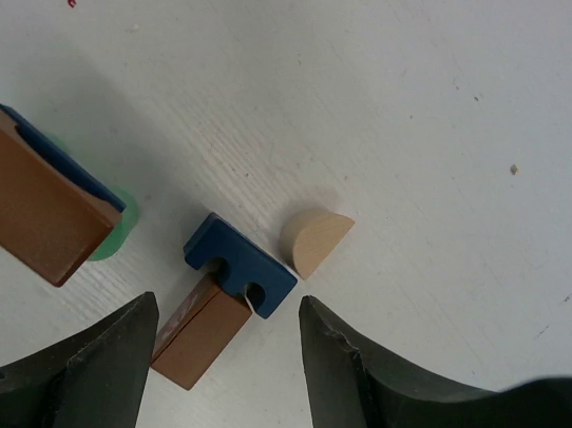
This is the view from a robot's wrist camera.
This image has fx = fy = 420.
Which way along the left-right axis of the frame is the hand from the tan half-round?
=> Left.
Does shifting the gripper rightward move it toward the brown brick at (201, 335)?
=> No.
Image-space vertical direction needed to move the brown brick at (201, 335) onto the tan half-round: up or down?
=> Up.
